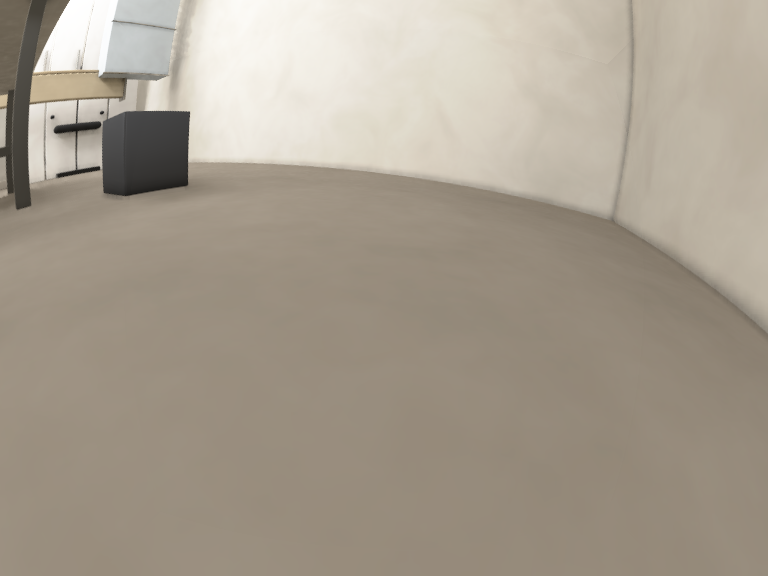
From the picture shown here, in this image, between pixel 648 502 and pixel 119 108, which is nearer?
pixel 648 502

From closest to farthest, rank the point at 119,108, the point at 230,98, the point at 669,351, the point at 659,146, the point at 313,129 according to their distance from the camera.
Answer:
1. the point at 669,351
2. the point at 659,146
3. the point at 313,129
4. the point at 230,98
5. the point at 119,108

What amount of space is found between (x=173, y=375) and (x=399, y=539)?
13.0 cm

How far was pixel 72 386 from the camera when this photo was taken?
111 mm

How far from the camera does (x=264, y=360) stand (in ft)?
0.54

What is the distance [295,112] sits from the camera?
6.544ft

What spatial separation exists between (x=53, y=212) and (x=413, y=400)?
2.975 ft

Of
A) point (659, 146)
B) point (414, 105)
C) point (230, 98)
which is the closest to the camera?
point (659, 146)

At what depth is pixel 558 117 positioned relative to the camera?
136.6 cm

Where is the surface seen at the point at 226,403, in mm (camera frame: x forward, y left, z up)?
(131, 71, -52)

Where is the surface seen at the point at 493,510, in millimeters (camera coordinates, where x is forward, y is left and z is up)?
(95, -39, -79)

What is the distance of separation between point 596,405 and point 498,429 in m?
0.07

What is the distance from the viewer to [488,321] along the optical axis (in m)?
0.23

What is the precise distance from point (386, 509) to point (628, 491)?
104mm

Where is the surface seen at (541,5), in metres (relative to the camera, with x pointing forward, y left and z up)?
(1.159, -0.837, 1.501)

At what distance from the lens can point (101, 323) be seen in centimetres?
16.6

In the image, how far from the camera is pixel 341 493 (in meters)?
0.10

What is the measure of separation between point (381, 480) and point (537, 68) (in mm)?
1881

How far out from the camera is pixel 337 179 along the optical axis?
120.7cm

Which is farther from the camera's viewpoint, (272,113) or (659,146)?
(272,113)

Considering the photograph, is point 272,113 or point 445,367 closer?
point 445,367

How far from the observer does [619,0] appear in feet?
3.10

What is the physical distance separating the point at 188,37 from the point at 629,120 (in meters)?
3.70
